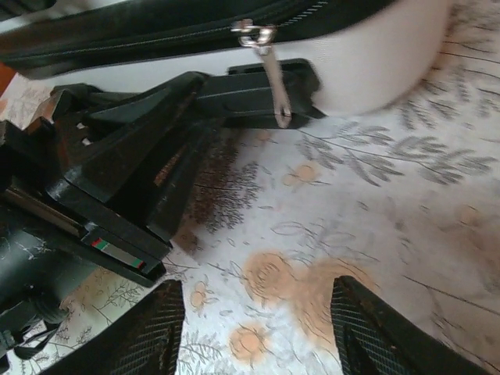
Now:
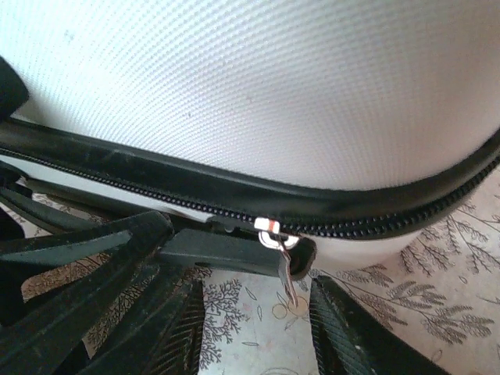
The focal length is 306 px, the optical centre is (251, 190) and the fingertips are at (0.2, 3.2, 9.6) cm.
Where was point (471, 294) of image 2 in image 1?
[475, 137]
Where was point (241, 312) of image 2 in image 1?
[258, 185]
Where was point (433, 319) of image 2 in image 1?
[429, 166]
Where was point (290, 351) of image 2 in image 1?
[296, 209]
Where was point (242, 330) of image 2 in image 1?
[259, 198]
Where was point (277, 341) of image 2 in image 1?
[286, 202]
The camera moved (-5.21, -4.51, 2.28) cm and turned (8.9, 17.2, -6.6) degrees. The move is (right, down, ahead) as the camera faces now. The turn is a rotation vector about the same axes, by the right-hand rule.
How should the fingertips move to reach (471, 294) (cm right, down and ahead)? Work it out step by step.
Same point in image 1: (475, 137)
Lens distortion: small
Without the rotation = (475, 137) rotated by (-8.9, -17.2, 6.6) degrees = (357, 207)
Disparity in x = 357 - 471 = -114 px
Pixels from centre = 357 - 251 = 106 px
Depth = (focal length × move right - pixels from centre × move ahead) / disparity = (306 × (-5.21) - 106 × 2.28) / (-114) = (-1594.26 - 241.68) / (-114) = -1835.94 / (-114) = 16.1 cm
Right of the camera ≈ 11.8 cm
Down from the camera ≈ 5.5 cm
From the fingertips = (right, down, depth) - fingertips = (11.8, 5.5, 16.1) - (0.2, 3.2, 9.6) = (11.6, 2.3, 6.5) cm
If I closed now, would that point be between the fingertips? no
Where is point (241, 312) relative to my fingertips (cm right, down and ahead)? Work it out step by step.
Same point in image 1: (258, 185)
Lens distortion: small
Without the rotation = (258, 185) rotated by (-8.9, -17.2, 6.6) degrees = (161, 229)
Disparity in y = 229 - 312 = -83 px
Pixels from centre = 229 - 190 = 39 px
Depth = (focal length × move down - pixels from centre × move ahead) / disparity = (306 × (-4.51) - 39 × 2.28) / (-83) = (-1380.06 - 88.92) / (-83) = -1468.98 / (-83) = 17.7 cm
Right of the camera = (x - centre x) × depth / focal length = (241 - 251) × 17.7 / 306 = -0.6 cm
Down from the camera = (y - centre y) × depth / focal length = (312 - 190) × 17.7 / 306 = 7.1 cm
From the fingertips = (right, down, depth) - fingertips = (-0.6, 7.1, 17.7) - (0.2, 3.2, 9.6) = (-0.8, 3.9, 8.1) cm
If I closed now, would that point be between the fingertips? no
